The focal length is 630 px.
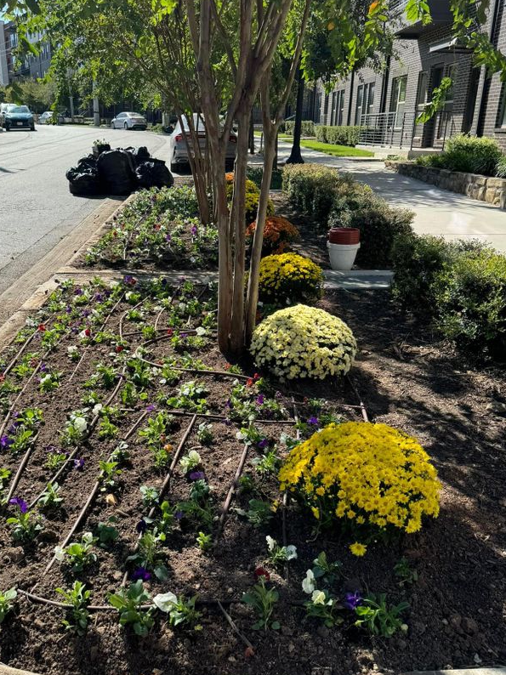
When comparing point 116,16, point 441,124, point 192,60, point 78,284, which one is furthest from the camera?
point 441,124

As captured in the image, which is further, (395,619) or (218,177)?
(218,177)

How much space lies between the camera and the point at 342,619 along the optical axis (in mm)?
2127

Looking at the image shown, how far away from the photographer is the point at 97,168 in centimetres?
1281

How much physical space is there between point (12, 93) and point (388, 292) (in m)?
3.92

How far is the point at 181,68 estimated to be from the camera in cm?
611

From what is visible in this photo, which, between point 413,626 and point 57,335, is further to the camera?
point 57,335

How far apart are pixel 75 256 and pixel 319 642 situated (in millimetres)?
5916

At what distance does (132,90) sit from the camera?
10.3 m

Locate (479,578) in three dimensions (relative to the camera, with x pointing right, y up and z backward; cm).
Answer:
(85, -90, -238)

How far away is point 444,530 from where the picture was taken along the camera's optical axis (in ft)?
8.61

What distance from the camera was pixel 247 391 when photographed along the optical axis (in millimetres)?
3669

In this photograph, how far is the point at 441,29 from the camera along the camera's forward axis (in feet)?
66.8

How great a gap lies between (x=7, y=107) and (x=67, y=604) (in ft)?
159

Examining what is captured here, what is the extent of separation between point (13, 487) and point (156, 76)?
7937mm

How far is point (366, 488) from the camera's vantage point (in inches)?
94.9

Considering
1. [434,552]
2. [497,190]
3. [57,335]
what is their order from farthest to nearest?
[497,190] > [57,335] > [434,552]

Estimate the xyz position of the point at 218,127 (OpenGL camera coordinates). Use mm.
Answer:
(-216, 1294, -3882)

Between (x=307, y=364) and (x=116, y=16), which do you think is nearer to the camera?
(x=307, y=364)

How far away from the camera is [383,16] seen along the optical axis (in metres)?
4.69

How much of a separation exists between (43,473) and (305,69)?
13.8 feet

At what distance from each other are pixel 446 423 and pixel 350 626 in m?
1.71

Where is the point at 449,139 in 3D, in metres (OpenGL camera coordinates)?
(4.75, 4.78, -15.50)
